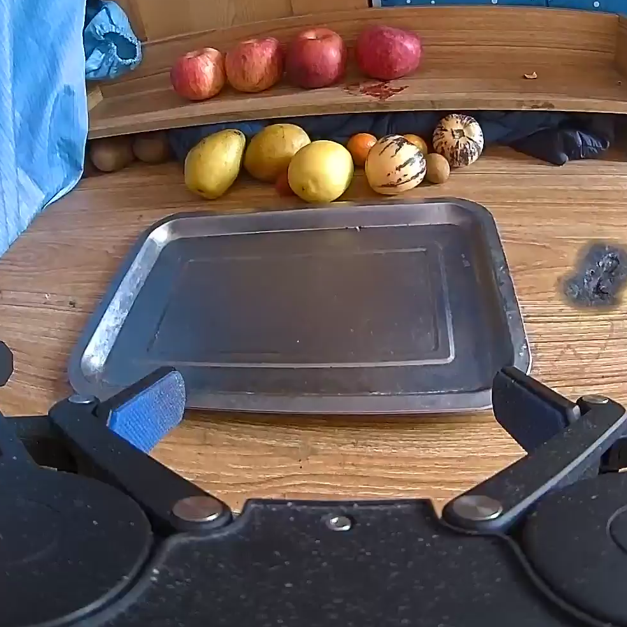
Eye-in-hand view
If the yellow pear is dragged toward the yellow round fruit @ (320, 171), which side of the yellow pear trails, right or left?
left
If the gripper is at the image centre, which way, right or left, must it move in the image to get away from the dark cloth @ (550, 139)?
left
If the yellow round fruit @ (320, 171) shifted slightly right in the frame, would the horizontal distance between the yellow round fruit @ (320, 171) and the yellow pear shrink?
no
